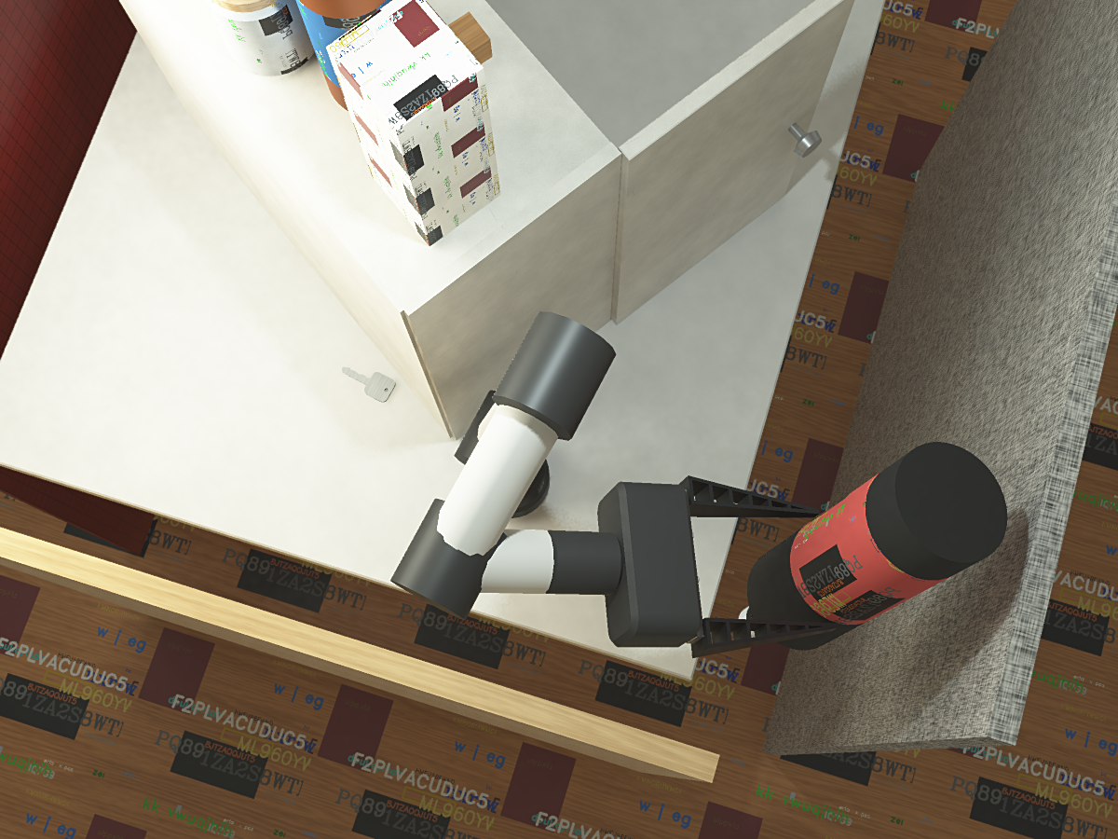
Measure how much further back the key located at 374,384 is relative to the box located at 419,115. 0.60 m
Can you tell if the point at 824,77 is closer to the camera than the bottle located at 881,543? no
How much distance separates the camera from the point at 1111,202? 1.06 m
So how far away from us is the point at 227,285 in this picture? 1.51 m
